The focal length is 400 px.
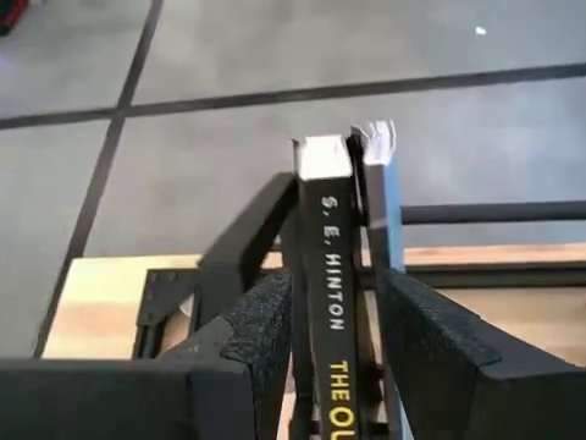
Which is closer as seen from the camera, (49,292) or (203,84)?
(49,292)

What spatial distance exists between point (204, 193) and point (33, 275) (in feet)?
2.49

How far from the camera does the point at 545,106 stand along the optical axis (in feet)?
5.03

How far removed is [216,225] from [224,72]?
2.846ft

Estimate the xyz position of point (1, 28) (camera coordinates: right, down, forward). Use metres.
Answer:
(-1.768, -1.160, 2.394)

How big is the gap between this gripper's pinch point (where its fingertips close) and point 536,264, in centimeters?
32.4

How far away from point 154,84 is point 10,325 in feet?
4.18

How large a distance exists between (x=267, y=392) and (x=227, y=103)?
1922 millimetres

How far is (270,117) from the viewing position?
180.2 centimetres

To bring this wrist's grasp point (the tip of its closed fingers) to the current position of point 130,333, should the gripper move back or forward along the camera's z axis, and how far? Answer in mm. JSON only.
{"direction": "forward", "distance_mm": 300}

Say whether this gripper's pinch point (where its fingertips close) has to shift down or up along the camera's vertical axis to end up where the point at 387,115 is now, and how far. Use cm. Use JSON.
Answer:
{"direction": "up", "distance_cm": 46.6}

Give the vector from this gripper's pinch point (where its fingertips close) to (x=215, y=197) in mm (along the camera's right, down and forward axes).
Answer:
(-331, -113, 1528)

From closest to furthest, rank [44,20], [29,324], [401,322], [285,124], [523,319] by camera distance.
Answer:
[401,322], [523,319], [29,324], [285,124], [44,20]

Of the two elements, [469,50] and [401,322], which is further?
[469,50]

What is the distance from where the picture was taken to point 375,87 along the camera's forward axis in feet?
5.86

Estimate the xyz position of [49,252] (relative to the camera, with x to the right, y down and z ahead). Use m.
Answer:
(-1.008, 0.134, 1.627)

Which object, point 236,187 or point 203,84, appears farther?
point 203,84

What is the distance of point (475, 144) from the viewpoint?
1.51 meters

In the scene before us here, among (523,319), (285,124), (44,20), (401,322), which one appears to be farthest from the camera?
(44,20)

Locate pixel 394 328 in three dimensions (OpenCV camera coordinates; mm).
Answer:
(24, 25, 92)

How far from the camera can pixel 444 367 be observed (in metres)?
0.07

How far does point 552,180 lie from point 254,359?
1598mm

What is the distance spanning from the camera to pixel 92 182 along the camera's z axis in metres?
1.78

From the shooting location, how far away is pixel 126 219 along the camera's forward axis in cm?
165.5

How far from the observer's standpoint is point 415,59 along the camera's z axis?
1811 mm

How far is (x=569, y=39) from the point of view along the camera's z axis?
1697 mm

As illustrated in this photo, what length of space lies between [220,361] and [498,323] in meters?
0.36
